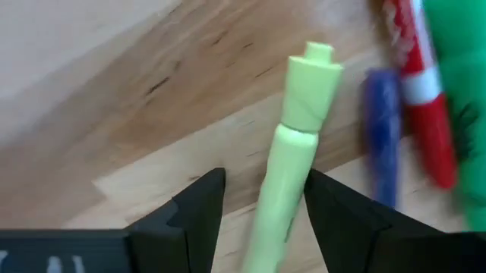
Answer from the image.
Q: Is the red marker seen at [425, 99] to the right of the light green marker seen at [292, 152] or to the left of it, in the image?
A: Right
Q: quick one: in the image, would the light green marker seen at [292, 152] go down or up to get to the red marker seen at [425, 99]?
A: Up
